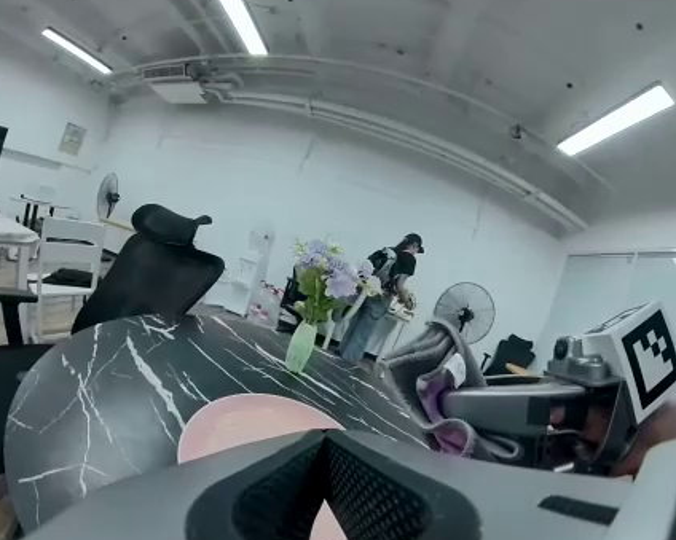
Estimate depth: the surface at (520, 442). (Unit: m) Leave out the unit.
0.113
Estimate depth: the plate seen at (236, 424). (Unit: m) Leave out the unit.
0.284
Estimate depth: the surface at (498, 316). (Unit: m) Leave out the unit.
2.931
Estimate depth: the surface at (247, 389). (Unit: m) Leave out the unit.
0.393
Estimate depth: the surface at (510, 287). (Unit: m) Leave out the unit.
2.961
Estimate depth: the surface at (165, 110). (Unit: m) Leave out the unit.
3.440
